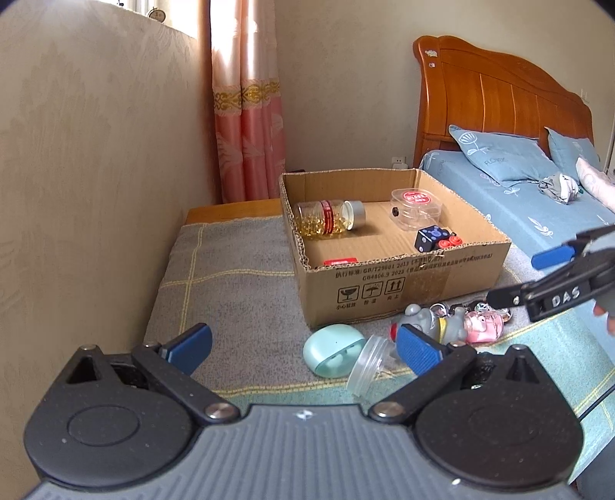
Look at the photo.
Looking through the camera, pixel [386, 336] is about 0.274 meters away.
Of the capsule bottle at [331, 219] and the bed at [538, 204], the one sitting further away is the bed.
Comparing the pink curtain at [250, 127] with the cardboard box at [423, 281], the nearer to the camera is the cardboard box.
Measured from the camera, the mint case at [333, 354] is 0.239 meters away.
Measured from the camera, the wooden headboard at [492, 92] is 1.112 meters away.
